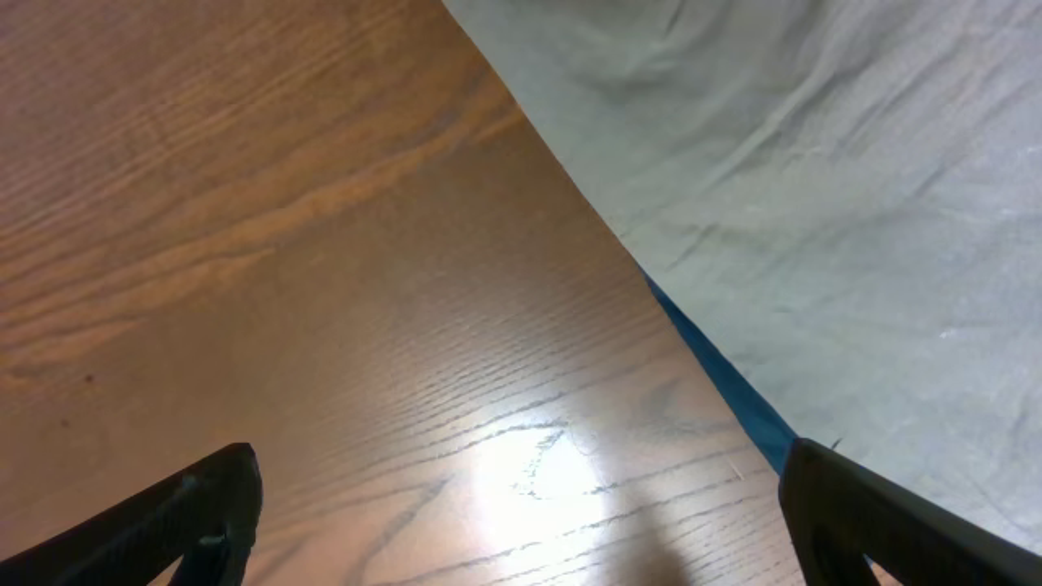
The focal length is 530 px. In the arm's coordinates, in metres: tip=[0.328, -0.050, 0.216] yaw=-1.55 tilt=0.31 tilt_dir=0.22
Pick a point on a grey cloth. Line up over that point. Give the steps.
Grey cloth: at (793, 139)
Spot straight below the gripper: (541, 302)
Error right in the image: about 0.139 m
Error up in the image: about 0.095 m
Image right, in the arm's axes = (cos(yaw), sin(yaw)) = (cos(-1.55), sin(-1.55)) = (0.021, -1.000)
Image up, in the arm's axes = (-sin(yaw), cos(yaw)) = (1.000, 0.021)
Move = error right * image right + error up * image up = 0.139 * (0.021, -1.000) + 0.095 * (1.000, 0.021) = (0.098, -0.137) m
Target = tip + move = (0.328, -0.050) + (0.098, -0.137) = (0.426, -0.187) m
Distance to move = sqrt(0.098^2 + (-0.137)^2) = 0.168 m
Lined up before moving (within 0.02 m)? 0.168 >= 0.02, so no
